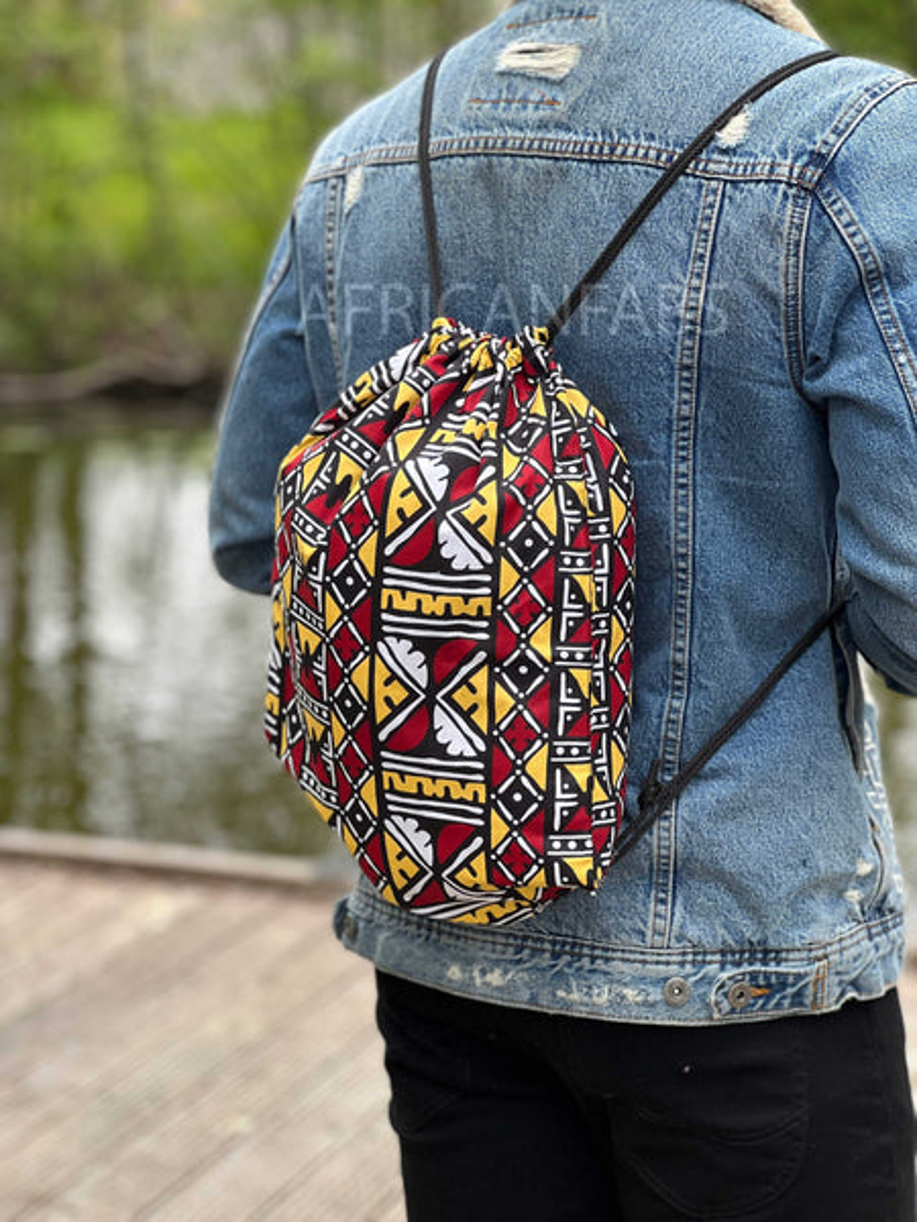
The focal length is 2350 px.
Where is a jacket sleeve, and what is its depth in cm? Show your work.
Location: (259, 428)
Opposite edges: (235, 583), (292, 220)
Size in pixels = √((292 − 235)² + (583 − 220)²) = 367 px
Physical size ≈ 23.4 cm
Distance = focal length × physical size / size in pixels = 2350 × 23.4 / 367 = 149.8 cm
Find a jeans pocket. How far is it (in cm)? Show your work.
Location: (720, 1129)
Opposite edges: (634, 1210), (801, 1051)
Size in pixels = √((801 − 634)² + (1210 − 1051)²) = 231 px
Physical size ≈ 12.4 cm
Distance = focal length × physical size / size in pixels = 2350 × 12.4 / 231 = 126.1 cm
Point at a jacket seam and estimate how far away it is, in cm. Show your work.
Location: (681, 544)
Opposite edges: (657, 941), (712, 184)
Size in pixels = √((712 − 657)² + (941 − 184)²) = 759 px
Physical size ≈ 41.3 cm
Distance = focal length × physical size / size in pixels = 2350 × 41.3 / 759 = 127.9 cm
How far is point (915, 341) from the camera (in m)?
1.195
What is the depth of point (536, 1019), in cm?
132.0
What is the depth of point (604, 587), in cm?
124.1
